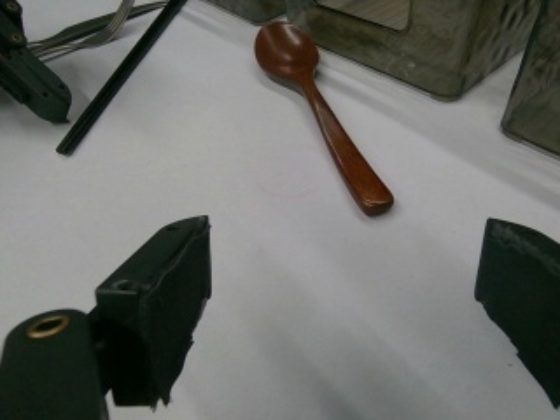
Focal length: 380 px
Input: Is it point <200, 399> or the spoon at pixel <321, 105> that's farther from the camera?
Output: The spoon at pixel <321, 105>
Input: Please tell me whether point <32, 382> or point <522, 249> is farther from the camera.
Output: Point <522, 249>
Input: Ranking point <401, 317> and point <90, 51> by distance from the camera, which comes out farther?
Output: Point <90, 51>
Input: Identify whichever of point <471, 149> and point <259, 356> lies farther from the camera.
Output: Point <471, 149>
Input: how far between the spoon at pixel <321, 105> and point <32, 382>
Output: 19.3 centimetres
